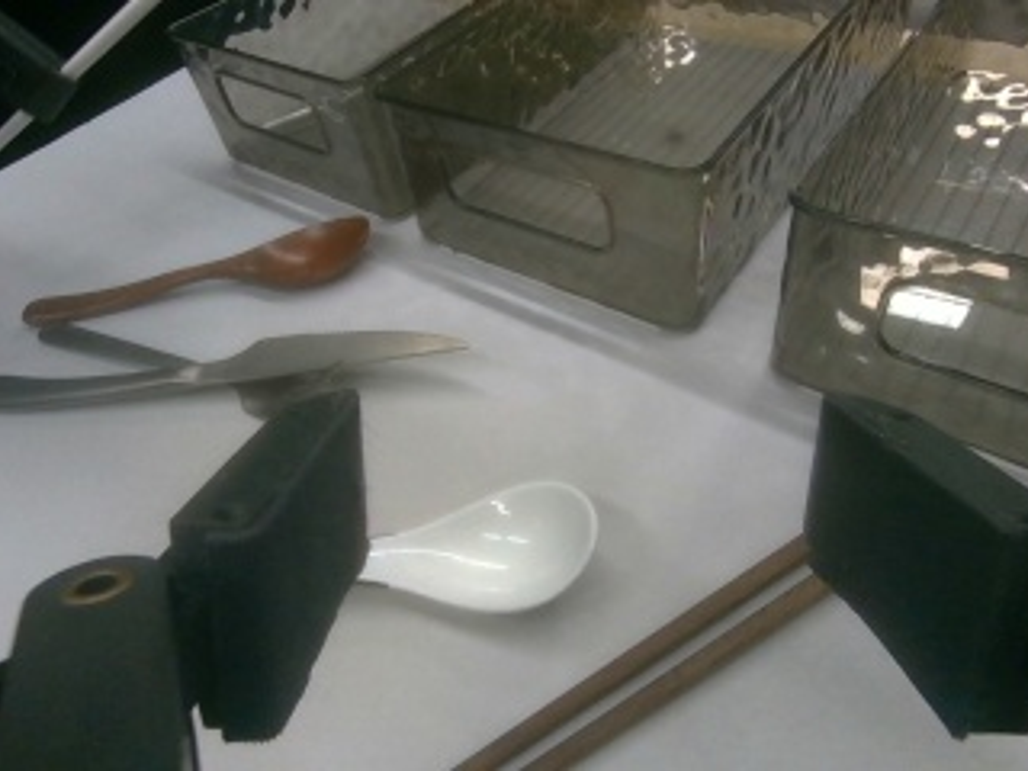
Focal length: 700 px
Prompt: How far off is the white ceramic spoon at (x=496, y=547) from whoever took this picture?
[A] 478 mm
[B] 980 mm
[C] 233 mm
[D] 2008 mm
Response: [C] 233 mm

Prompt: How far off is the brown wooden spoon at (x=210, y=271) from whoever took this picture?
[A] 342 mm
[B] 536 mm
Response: [A] 342 mm

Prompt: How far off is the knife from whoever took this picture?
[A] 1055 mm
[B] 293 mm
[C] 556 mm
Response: [B] 293 mm

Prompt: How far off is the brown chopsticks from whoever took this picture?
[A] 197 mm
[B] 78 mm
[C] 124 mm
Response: [A] 197 mm

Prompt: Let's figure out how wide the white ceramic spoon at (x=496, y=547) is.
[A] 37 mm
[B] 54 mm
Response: [A] 37 mm

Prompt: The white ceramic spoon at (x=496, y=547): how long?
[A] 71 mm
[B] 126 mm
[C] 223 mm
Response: [A] 71 mm

